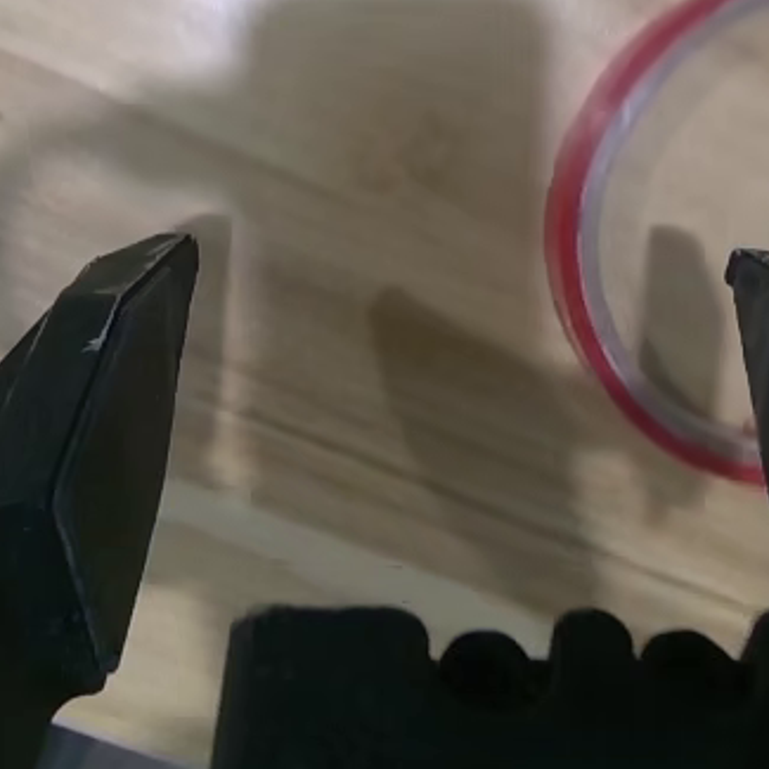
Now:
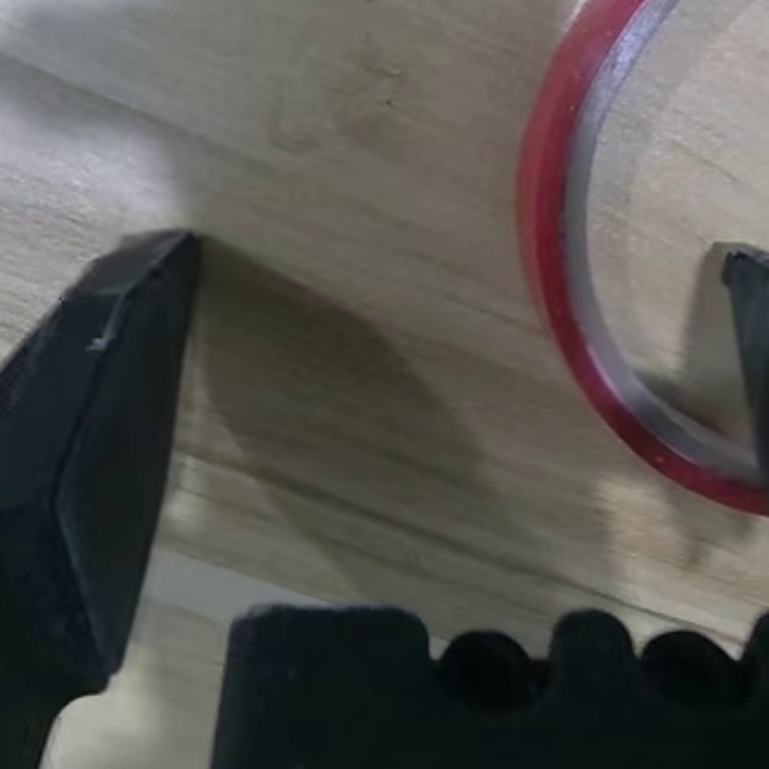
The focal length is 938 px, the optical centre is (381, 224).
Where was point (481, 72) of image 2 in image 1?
[518, 131]
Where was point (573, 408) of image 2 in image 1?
[593, 399]
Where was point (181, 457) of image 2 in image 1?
[280, 434]
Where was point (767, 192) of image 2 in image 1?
[746, 226]
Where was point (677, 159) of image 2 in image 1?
[673, 199]
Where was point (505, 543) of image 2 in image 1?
[539, 511]
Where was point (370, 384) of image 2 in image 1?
[430, 377]
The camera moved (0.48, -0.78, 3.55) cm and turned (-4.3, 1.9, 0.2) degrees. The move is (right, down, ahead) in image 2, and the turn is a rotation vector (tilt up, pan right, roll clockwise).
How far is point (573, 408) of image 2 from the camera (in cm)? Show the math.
Same point in image 1: (593, 399)
Lens distortion: small
Without the rotation = (593, 399) rotated by (4.3, -1.9, -0.2) degrees = (559, 325)
Parallax in y = 325 - 408 = -83 px
Pixels from centre = 325 - 224 = 101 px
Depth = (focal length * move down - pixels from centre * move ahead) / parallax = (938 * (-0.78) - 101 * 3.55) / (-83) = (-731.64 - 358.55) / (-83) = -1090.19 / (-83) = 13.1 cm
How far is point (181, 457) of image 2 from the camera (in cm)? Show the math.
Same point in image 1: (280, 434)
Lens distortion: small
Without the rotation = (280, 434) rotated by (4.3, -1.9, -0.2) degrees = (251, 362)
Parallax in y = 362 - 457 = -95 px
Pixels from centre = 362 - 224 = 138 px
Depth = (focal length * move down - pixels from centre * move ahead) / parallax = (938 * (-0.78) - 138 * 3.55) / (-95) = (-731.64 - 489.9) / (-95) = -1221.54 / (-95) = 12.9 cm
